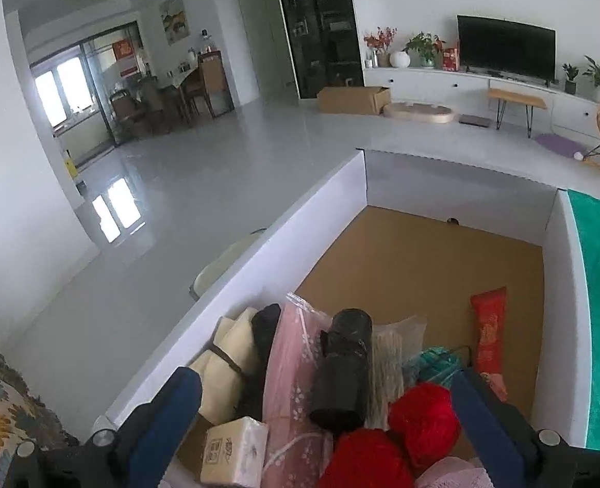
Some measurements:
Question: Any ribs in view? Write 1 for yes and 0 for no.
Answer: 0

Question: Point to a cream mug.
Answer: The camera can't see the cream mug from here.

